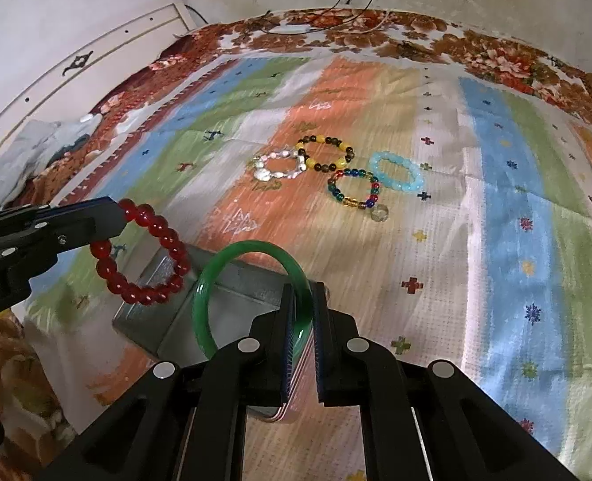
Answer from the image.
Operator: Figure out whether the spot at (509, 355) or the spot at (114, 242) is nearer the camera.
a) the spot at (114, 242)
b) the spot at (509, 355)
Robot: b)
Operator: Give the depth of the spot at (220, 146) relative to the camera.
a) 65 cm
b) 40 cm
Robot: b)
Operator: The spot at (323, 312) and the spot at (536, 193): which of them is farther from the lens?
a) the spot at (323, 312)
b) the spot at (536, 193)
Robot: b)
